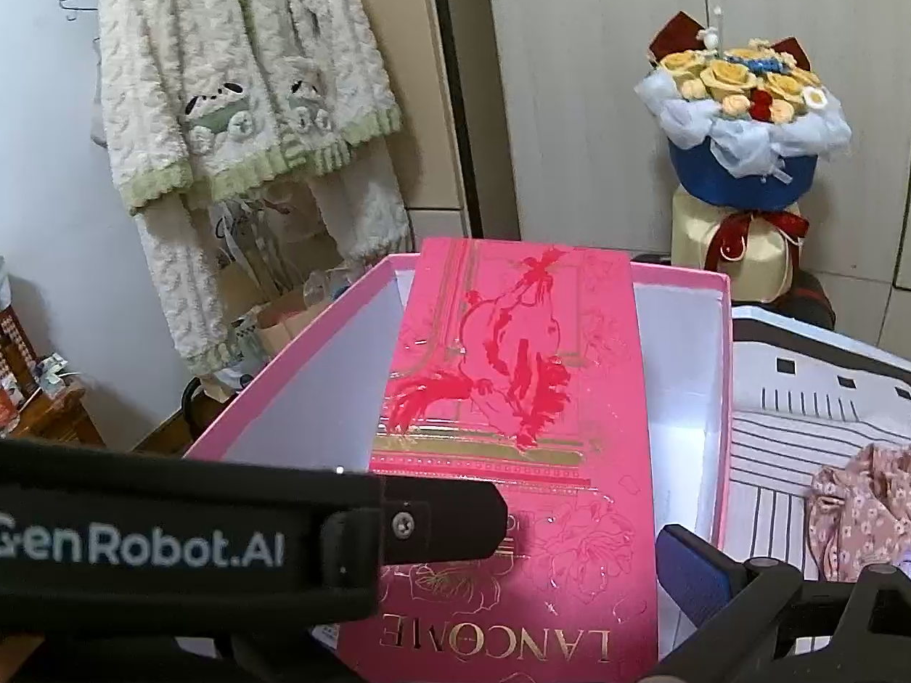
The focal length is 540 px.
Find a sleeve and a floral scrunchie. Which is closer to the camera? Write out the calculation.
Sleeve: at (516, 447), depth ≈ 15.6 cm
Floral scrunchie: at (886, 498), depth ≈ 21.9 cm
Comparison: 15.6 < 21.9
Answer: sleeve
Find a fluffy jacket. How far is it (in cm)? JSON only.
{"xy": [247, 91], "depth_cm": 69.5}
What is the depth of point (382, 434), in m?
0.158
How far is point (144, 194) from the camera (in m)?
0.637
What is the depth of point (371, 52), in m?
0.828
